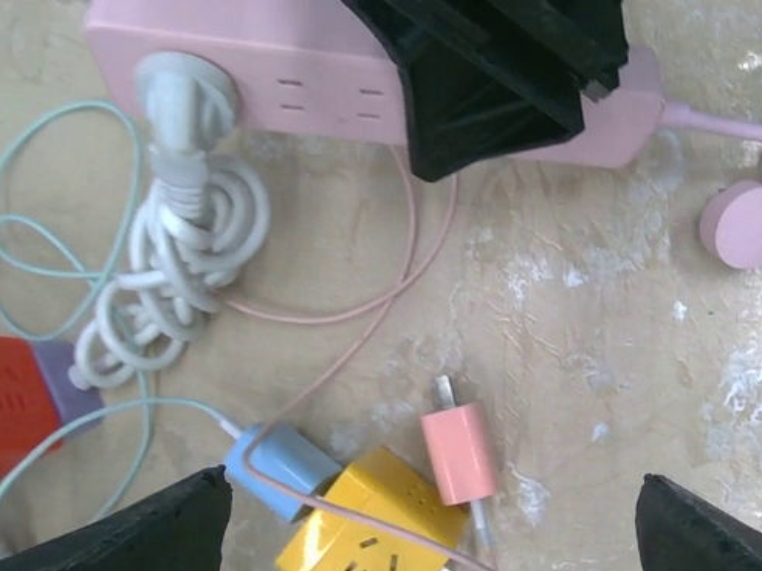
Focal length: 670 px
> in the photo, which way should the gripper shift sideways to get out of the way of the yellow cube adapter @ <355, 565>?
Right.
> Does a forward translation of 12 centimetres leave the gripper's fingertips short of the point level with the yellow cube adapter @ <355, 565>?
Nope.
